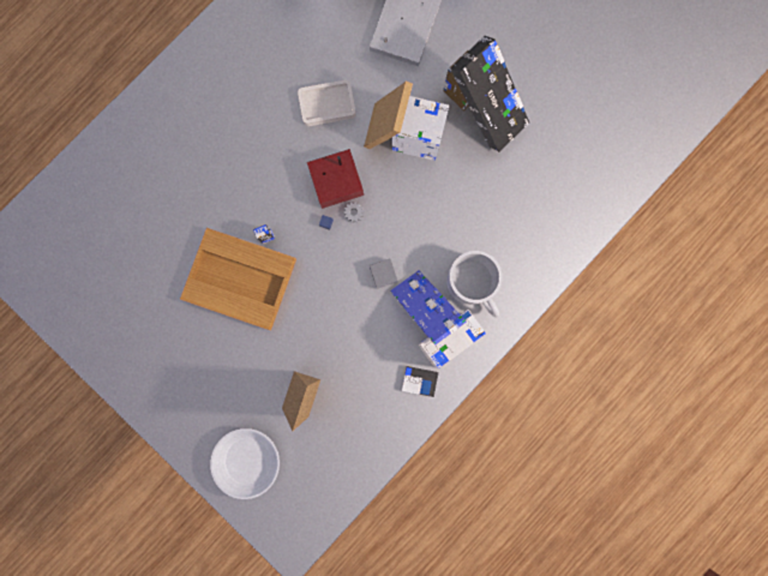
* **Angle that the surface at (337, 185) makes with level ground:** 0 degrees
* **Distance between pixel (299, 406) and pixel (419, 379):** 245 millimetres
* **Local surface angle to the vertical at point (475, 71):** 41 degrees
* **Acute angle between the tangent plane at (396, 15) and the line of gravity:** 90 degrees
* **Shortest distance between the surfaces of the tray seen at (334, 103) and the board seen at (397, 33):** 72 millimetres
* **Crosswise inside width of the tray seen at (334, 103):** 52 millimetres
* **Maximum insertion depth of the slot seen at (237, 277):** 20 millimetres
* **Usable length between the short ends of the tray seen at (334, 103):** 81 millimetres
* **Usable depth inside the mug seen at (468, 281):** 65 millimetres
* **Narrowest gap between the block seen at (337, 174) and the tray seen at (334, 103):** 65 millimetres
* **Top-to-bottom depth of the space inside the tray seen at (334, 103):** 11 millimetres
